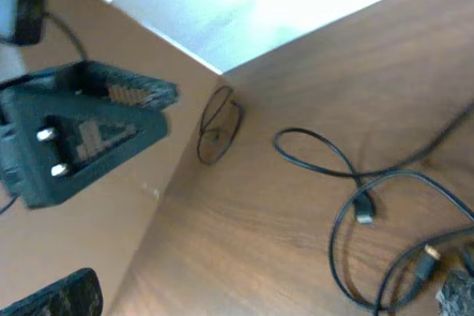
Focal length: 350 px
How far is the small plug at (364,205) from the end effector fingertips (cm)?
30.5
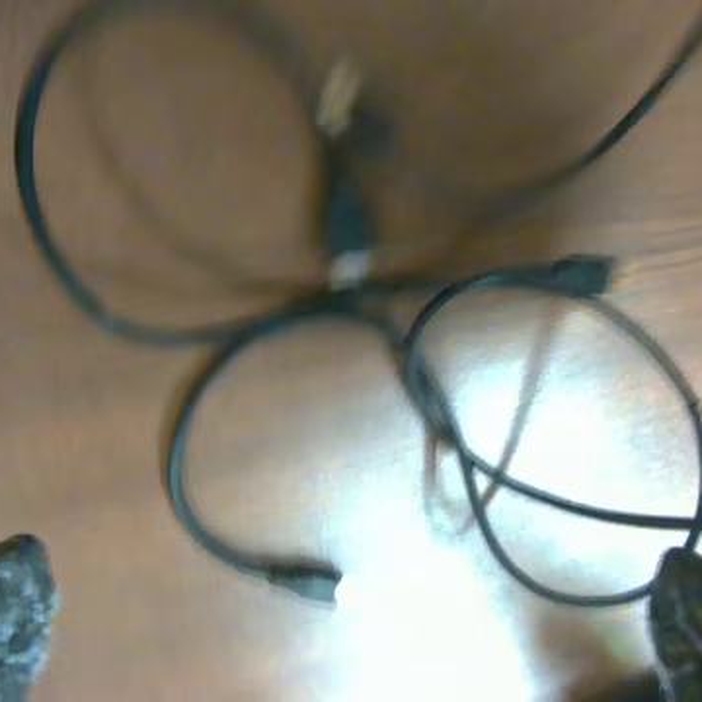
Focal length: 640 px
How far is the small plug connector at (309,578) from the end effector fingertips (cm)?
23.9
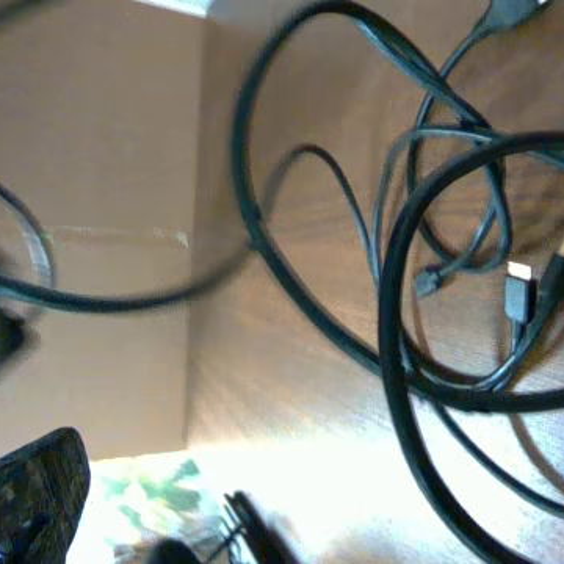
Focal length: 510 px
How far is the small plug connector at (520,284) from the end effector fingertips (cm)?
16.6
